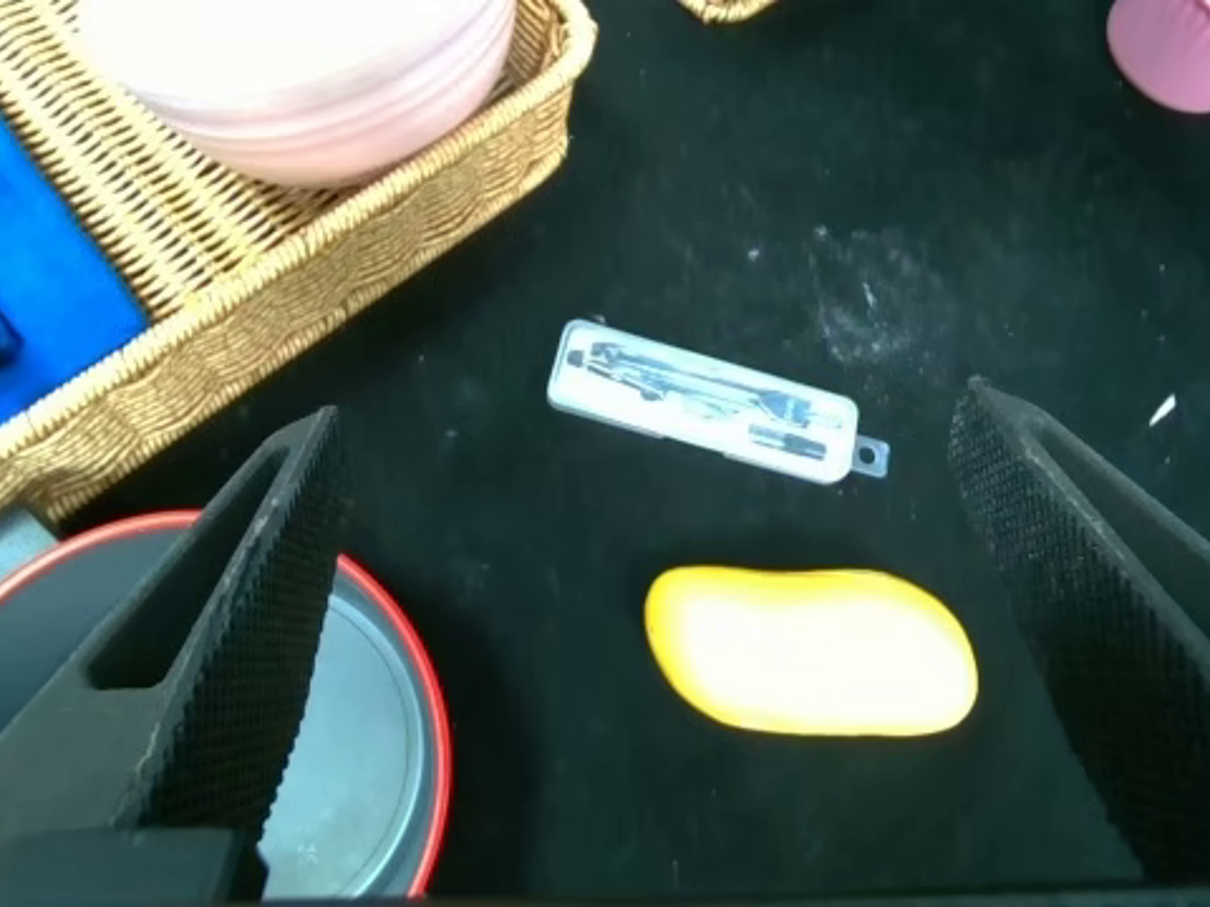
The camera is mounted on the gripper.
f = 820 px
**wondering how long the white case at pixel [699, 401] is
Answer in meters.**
It measures roughly 0.14m.

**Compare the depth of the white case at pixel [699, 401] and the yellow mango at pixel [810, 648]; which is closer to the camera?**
The yellow mango is closest.

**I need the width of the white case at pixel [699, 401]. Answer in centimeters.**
Something like 4cm.

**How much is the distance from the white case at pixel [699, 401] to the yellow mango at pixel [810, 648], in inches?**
Roughly 4in in a straight line.

